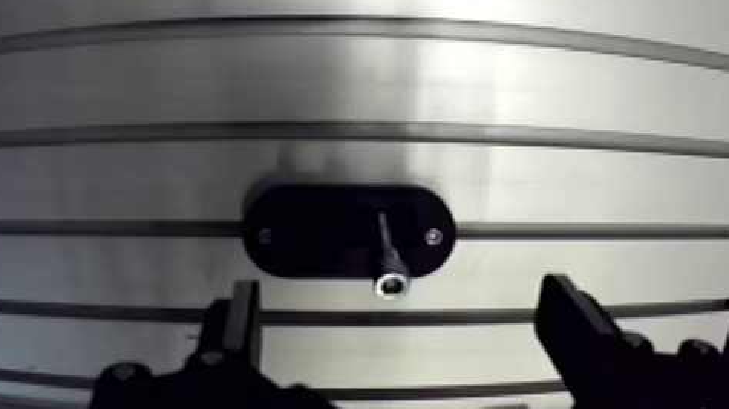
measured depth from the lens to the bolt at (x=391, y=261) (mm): 251
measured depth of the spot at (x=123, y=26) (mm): 259
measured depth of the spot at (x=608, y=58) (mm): 277
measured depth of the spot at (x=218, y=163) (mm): 278
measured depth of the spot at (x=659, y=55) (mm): 284
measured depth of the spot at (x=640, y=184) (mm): 298
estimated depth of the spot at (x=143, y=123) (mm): 269
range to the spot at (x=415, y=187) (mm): 286
